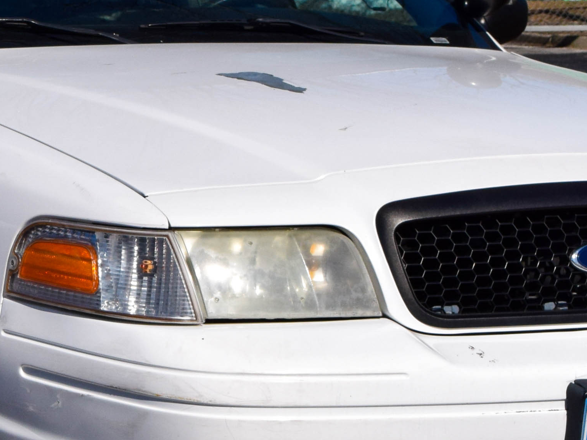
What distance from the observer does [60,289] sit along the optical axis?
3.20m

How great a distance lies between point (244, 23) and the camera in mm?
4527

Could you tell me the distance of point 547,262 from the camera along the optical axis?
3.32 meters

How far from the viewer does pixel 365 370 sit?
10.2 feet

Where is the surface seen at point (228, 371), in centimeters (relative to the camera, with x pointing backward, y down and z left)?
(-305, 24, 10)

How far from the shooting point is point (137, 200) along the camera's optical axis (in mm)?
3172

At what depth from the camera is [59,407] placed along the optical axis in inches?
125

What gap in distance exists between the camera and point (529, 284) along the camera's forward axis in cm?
330

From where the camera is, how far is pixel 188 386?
3049mm

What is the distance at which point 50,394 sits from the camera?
3.19 metres

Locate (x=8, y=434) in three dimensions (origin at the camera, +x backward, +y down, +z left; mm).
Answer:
(-3277, 372, 494)

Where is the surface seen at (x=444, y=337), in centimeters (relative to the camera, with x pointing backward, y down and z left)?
(-319, 19, -25)
